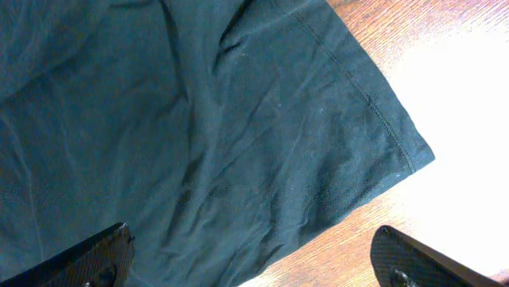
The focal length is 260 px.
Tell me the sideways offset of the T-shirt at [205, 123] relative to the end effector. left 0.047 metres
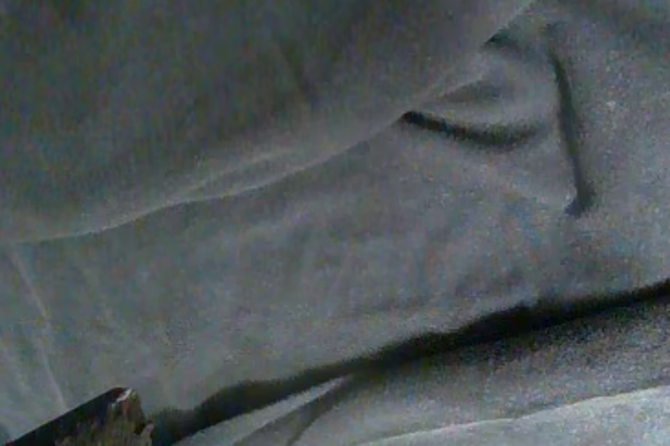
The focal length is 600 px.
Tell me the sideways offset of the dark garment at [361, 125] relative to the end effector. left 0.021 metres
